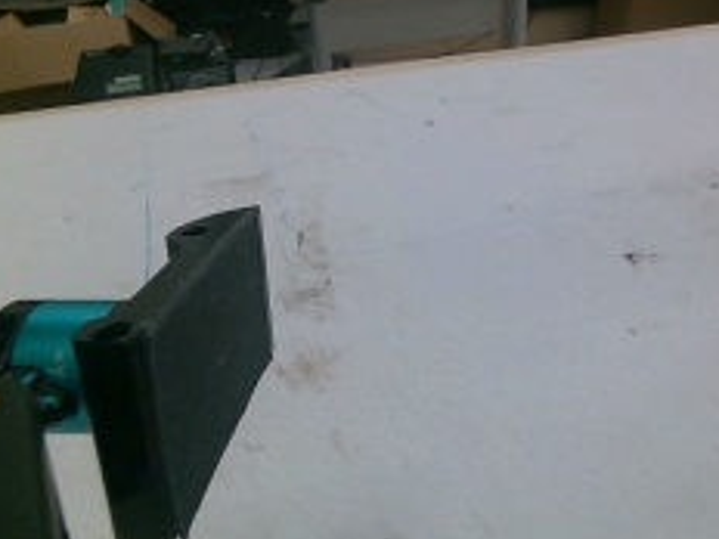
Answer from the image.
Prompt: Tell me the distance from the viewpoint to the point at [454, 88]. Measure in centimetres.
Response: around 41.0 centimetres

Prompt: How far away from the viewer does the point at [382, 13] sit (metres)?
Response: around 1.883 metres

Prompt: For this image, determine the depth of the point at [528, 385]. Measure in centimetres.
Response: around 19.5 centimetres

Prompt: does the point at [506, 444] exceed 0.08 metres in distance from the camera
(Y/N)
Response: Y

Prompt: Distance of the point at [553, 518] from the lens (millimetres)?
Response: around 159 millimetres

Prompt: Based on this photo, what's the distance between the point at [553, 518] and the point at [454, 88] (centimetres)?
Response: around 30.5 centimetres

